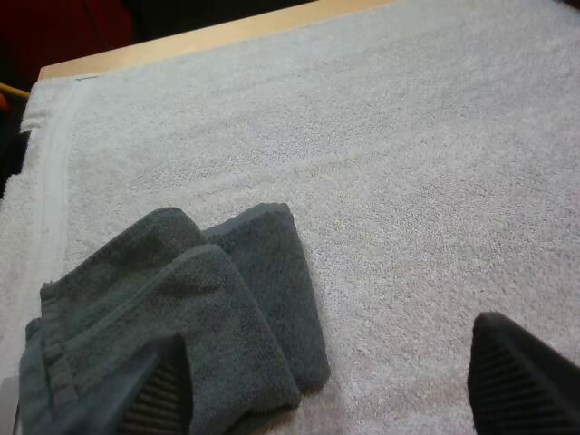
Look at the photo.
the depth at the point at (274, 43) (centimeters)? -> Around 51 centimetres.
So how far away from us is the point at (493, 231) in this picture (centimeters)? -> About 32 centimetres.
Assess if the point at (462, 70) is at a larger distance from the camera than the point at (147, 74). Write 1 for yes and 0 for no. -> 0
